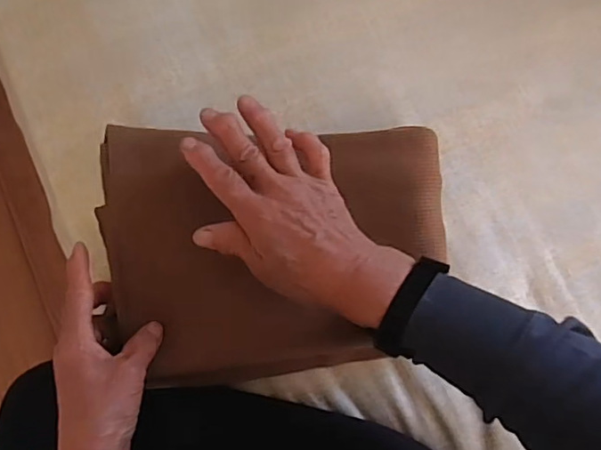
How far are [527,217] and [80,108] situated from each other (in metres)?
0.433

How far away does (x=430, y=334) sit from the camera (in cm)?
36.6

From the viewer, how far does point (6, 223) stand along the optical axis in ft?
3.297

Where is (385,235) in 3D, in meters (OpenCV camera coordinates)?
(0.072, 0.009, 0.469)

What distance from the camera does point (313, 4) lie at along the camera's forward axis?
1.776 feet

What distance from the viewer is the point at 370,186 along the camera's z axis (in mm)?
478

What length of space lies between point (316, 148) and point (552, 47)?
28.8cm

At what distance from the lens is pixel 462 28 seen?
0.550 meters

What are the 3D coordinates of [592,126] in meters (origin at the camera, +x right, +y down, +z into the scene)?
(0.285, -0.096, 0.551)

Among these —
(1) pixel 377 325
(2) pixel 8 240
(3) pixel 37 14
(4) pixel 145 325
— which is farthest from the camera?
(2) pixel 8 240

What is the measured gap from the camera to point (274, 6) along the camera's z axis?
0.539 metres

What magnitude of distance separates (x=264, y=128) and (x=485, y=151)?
0.764 feet

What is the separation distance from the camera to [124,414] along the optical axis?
407 mm

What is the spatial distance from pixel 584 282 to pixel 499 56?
0.762 feet

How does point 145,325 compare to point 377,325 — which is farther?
point 145,325

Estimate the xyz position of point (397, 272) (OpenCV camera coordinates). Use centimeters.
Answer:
(6.7, 3.3, 38.5)

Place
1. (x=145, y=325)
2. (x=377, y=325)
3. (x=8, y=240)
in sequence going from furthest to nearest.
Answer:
(x=8, y=240) > (x=145, y=325) > (x=377, y=325)

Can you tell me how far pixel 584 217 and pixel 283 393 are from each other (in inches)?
13.10

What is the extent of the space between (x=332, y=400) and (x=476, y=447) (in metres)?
0.134

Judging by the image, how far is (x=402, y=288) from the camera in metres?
0.377

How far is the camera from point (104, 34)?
1.673 feet

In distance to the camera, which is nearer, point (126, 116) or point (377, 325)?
point (377, 325)

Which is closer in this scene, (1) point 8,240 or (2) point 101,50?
(2) point 101,50
